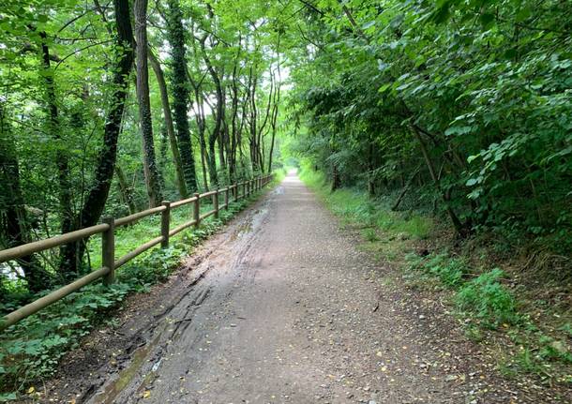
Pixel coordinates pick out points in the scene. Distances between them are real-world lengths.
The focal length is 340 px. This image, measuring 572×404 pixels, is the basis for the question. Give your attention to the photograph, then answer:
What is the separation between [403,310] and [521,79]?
282cm

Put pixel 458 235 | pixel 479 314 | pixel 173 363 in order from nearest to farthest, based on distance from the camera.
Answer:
pixel 173 363, pixel 479 314, pixel 458 235

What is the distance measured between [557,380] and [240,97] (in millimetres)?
23476

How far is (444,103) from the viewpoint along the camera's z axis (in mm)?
4582

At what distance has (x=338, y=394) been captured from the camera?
2.77 meters

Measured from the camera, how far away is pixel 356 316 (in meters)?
4.18

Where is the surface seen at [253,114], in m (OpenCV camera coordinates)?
(-2.22, -5.99, 23.48)

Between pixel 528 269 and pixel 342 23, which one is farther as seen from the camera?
pixel 342 23

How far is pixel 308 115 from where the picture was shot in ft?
42.0

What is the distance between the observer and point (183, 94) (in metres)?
15.4

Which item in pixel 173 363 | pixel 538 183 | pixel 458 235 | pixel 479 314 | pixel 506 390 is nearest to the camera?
pixel 506 390

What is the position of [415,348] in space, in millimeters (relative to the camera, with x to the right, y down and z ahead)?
(1298, 1462, 3416)

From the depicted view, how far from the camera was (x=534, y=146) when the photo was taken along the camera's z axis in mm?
3547

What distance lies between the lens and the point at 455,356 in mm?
3205

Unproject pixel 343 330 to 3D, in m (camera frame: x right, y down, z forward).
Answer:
(0.65, 1.44, 3.83)

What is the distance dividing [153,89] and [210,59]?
6337 mm

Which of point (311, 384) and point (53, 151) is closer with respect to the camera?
point (311, 384)

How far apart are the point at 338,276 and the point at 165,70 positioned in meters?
14.6

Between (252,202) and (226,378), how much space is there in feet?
46.0

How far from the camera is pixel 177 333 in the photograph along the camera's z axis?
3762 millimetres

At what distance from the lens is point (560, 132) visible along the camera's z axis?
3.16 metres

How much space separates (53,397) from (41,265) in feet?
9.70

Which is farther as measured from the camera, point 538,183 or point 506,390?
point 538,183
